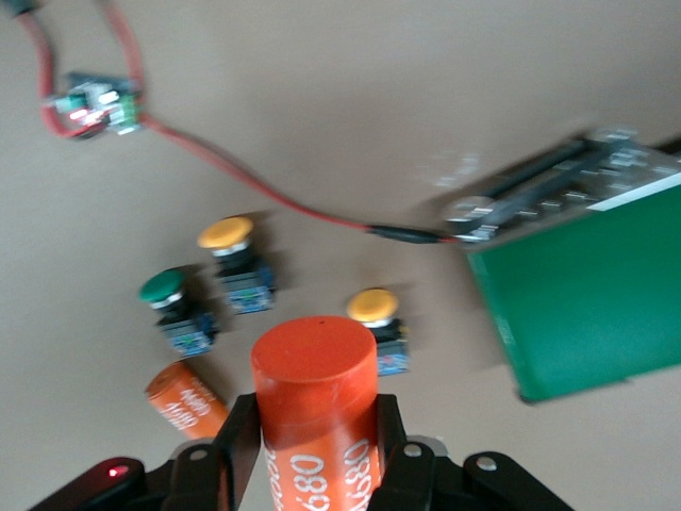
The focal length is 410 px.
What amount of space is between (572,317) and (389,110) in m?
0.194

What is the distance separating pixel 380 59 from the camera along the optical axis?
0.905 feet

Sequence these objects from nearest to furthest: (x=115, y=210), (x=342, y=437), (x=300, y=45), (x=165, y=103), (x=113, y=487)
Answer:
(x=113, y=487) < (x=342, y=437) < (x=300, y=45) < (x=165, y=103) < (x=115, y=210)

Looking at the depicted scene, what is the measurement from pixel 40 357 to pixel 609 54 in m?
0.578

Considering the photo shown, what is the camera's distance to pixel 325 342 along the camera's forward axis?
15.2cm

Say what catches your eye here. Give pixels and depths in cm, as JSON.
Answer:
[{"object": "orange cylinder", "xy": [316, 398], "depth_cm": 13.1}]

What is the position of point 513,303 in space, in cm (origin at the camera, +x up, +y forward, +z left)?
(-3.0, 28.6, -11.8)

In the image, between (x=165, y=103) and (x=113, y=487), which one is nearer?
(x=113, y=487)

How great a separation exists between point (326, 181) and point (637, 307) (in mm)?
237

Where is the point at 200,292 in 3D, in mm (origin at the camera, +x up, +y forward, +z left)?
(-30, 384, 134)

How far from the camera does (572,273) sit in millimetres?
269

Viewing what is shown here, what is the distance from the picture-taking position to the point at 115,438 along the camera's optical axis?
499mm

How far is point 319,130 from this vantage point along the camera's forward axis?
0.302m

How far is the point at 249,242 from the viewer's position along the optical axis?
341mm

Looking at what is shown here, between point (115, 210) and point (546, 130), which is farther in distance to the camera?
point (115, 210)

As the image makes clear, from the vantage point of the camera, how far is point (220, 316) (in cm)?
39.7

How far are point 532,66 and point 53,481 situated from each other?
72.7cm

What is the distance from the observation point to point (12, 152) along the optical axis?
1.071 ft
